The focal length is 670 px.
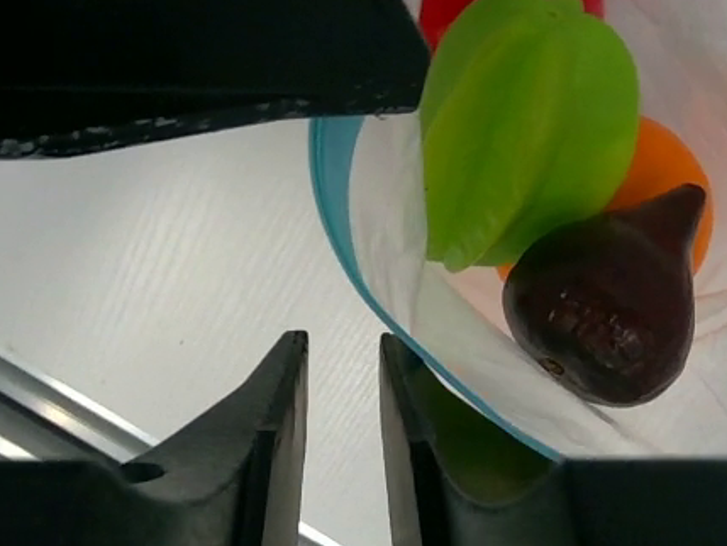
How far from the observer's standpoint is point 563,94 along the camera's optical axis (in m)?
0.16

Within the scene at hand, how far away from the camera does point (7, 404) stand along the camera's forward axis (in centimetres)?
33.3

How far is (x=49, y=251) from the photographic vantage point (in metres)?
0.31

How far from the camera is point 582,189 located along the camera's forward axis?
0.595 feet

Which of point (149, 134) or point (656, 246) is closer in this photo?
point (149, 134)

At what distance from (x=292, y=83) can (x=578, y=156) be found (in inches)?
3.86

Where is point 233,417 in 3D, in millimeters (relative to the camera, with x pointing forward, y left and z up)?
(96, 19, -21)

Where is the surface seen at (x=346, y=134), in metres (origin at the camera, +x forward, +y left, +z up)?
(0.146, 0.004, 0.030)

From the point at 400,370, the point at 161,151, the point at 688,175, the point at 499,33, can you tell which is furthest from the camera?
the point at 161,151

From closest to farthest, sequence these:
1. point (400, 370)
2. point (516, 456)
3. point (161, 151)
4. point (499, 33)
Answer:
point (516, 456), point (400, 370), point (499, 33), point (161, 151)

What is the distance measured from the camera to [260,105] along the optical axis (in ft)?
0.34

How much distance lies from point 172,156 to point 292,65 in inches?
8.11

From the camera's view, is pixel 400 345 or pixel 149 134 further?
pixel 400 345

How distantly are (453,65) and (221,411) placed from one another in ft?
0.39

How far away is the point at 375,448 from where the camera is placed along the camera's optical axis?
31.5 centimetres

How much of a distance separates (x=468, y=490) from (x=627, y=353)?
11.5cm

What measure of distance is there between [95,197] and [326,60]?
228mm

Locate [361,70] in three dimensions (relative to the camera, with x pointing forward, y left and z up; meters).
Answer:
(0.111, 0.000, 0.034)

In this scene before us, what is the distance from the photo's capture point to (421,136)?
17.8cm

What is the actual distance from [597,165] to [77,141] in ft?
0.46

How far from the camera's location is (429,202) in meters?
0.18

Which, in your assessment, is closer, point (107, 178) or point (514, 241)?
point (514, 241)

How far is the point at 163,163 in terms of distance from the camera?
0.29 m
